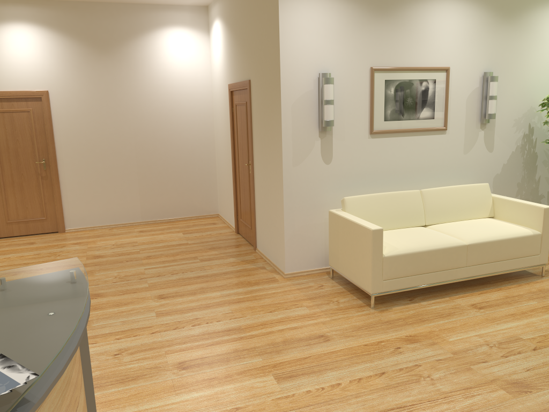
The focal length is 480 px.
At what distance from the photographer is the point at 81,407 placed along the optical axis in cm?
187

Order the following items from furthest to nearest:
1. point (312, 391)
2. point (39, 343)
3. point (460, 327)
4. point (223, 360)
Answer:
point (460, 327) > point (223, 360) > point (312, 391) > point (39, 343)

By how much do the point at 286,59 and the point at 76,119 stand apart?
388 centimetres

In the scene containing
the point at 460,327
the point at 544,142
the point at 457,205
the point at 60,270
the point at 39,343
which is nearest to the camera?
the point at 39,343

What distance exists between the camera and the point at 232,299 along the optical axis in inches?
180

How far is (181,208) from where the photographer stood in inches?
308

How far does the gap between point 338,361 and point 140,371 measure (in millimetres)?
1411

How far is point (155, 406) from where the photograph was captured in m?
2.97

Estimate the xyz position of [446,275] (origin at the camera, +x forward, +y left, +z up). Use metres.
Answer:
(4.49, -1.63, -0.66)

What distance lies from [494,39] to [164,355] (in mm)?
4873

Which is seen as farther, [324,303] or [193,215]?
[193,215]

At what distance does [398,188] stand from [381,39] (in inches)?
63.3

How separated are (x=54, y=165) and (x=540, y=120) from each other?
6.68m

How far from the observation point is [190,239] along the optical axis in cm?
671

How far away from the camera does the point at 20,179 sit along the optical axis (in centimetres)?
697

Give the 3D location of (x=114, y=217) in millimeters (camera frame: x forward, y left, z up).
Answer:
(7506, 2527, -182)

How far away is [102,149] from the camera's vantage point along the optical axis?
23.8ft

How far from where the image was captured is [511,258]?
472 centimetres

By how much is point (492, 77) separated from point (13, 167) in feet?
21.3

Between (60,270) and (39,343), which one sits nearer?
(39,343)

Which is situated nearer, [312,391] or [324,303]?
[312,391]

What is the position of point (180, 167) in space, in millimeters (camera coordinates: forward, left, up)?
(7706, 1516, 630)

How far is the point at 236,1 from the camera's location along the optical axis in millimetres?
5868
